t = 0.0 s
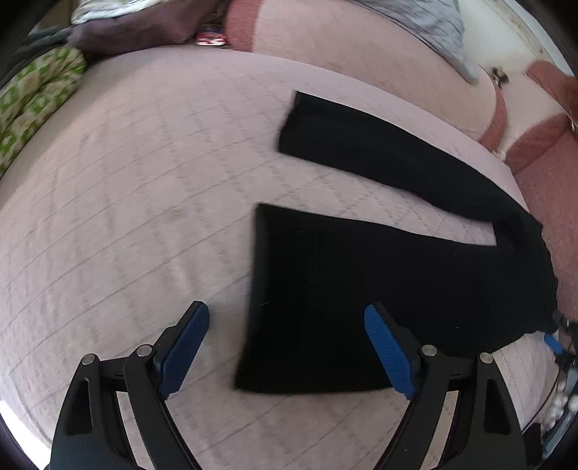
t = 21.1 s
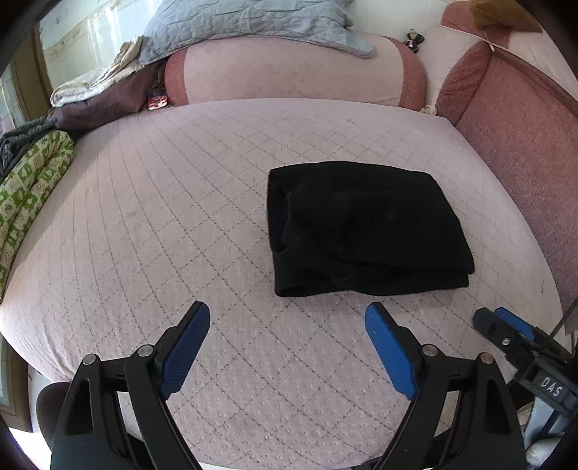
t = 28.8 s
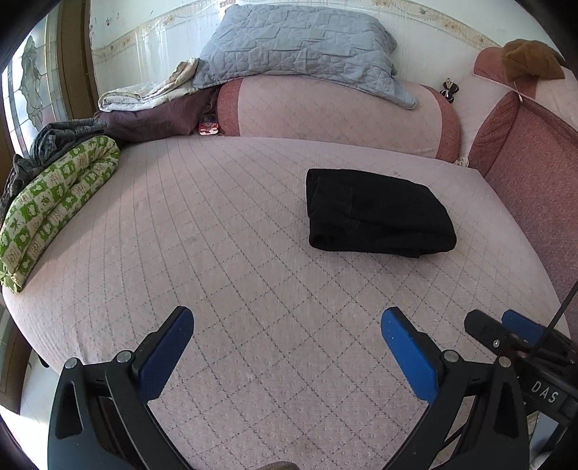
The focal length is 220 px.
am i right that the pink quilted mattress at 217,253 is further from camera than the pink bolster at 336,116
no
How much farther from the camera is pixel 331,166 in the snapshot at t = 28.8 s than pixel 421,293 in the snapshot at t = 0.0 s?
12.3 inches
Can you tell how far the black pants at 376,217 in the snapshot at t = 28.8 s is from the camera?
9.9 inches
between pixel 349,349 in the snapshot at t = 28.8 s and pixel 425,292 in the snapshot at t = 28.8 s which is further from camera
pixel 425,292 in the snapshot at t = 28.8 s
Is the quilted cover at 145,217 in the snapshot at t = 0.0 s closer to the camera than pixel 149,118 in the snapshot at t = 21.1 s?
yes
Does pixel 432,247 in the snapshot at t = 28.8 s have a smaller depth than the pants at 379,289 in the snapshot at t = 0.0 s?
no
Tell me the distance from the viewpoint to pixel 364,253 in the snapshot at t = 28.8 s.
11.4 inches
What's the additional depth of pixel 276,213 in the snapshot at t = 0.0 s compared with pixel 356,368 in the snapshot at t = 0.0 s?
1.5 inches
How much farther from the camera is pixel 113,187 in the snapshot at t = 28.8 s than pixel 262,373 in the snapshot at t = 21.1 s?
10.3 inches
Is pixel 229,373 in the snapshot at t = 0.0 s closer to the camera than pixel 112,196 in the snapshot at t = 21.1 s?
yes
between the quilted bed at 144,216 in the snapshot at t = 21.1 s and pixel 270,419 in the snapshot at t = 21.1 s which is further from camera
the quilted bed at 144,216 in the snapshot at t = 21.1 s
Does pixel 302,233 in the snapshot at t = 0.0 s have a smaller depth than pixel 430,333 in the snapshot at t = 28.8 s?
yes
